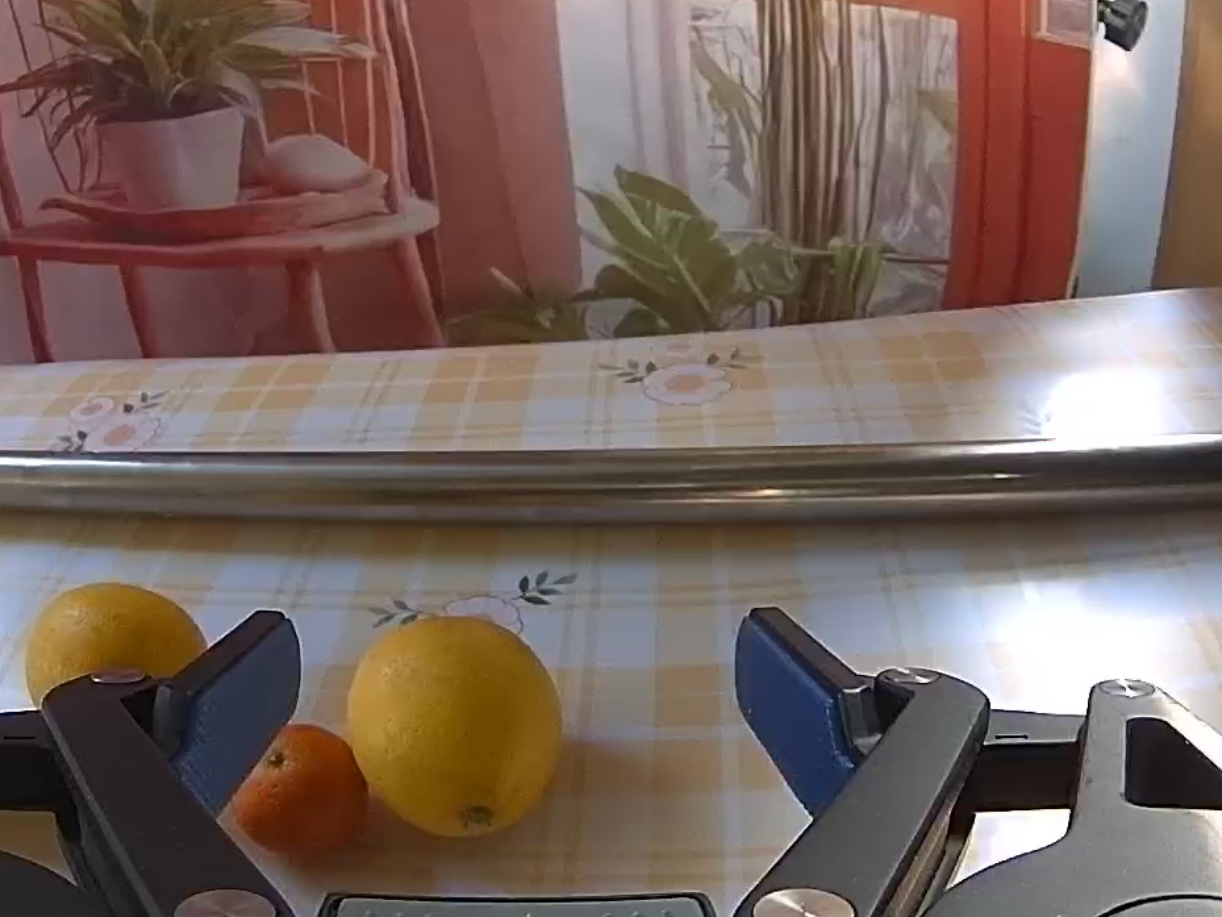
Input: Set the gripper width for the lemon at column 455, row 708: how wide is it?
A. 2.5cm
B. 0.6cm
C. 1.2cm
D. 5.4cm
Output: D
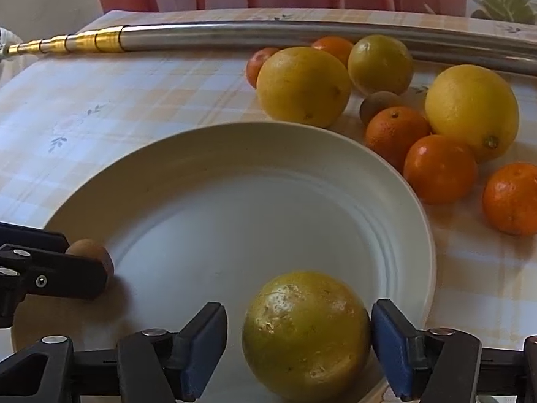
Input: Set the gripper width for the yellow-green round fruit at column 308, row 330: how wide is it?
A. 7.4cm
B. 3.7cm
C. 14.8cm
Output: B
